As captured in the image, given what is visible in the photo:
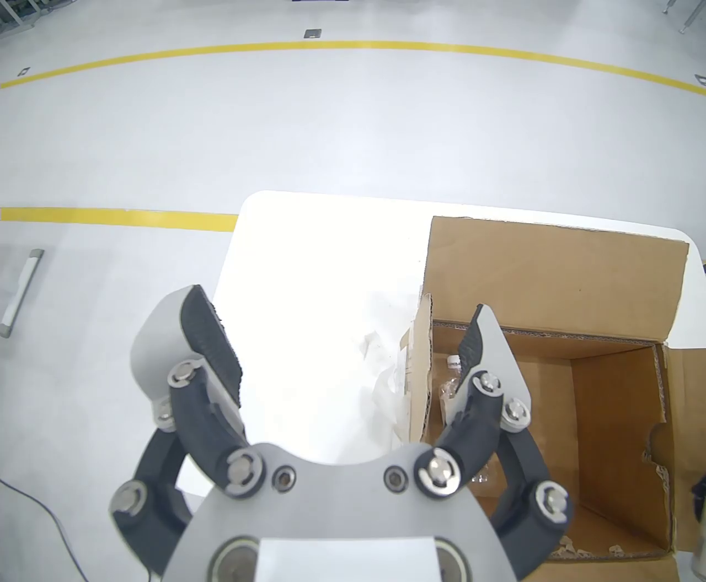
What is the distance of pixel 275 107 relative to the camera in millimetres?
1501

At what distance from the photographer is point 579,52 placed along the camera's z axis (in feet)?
5.085

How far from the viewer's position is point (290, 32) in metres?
1.728

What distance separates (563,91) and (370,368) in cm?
208.6

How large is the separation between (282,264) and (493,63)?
6.580 feet

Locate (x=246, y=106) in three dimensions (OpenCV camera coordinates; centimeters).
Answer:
(-57.7, -111.5, 151.9)

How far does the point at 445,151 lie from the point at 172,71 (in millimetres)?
1908

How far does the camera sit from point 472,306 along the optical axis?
30.2 centimetres

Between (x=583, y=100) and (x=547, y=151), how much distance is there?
0.546 metres

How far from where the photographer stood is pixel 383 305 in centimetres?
48.9

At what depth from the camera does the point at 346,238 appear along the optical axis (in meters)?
0.536

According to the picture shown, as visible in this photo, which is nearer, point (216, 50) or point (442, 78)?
point (442, 78)

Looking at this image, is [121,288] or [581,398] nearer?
[581,398]

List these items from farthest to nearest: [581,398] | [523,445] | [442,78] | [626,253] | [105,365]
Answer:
[442,78] > [105,365] > [581,398] > [626,253] > [523,445]

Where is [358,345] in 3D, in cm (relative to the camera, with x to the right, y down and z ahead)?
(2.6, 9.3, 46.9)

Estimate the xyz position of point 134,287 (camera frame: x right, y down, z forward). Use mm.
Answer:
(-978, -23, 1194)

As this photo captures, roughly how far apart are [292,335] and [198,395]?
1.339 ft

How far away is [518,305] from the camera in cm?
29.5

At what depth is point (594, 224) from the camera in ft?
1.667

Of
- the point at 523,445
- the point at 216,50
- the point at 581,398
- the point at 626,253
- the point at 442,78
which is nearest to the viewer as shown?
the point at 523,445

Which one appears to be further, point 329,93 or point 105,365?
point 329,93

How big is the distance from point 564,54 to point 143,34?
123.38 inches

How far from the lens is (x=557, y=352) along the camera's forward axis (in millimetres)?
389
